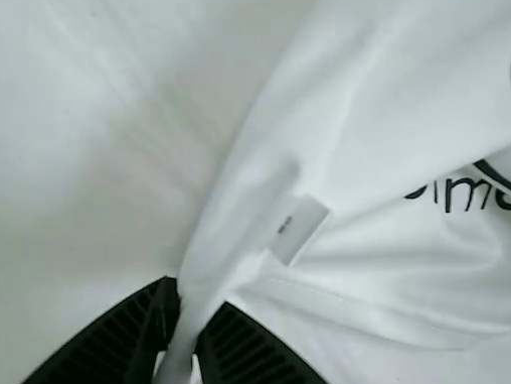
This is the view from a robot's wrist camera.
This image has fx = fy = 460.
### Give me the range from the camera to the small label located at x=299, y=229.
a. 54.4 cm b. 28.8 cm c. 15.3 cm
c.

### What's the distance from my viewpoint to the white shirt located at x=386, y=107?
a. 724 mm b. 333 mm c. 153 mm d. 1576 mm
c.

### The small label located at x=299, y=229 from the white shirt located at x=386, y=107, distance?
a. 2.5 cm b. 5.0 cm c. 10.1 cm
b.

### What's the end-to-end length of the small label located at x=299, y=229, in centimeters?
2.3 cm.

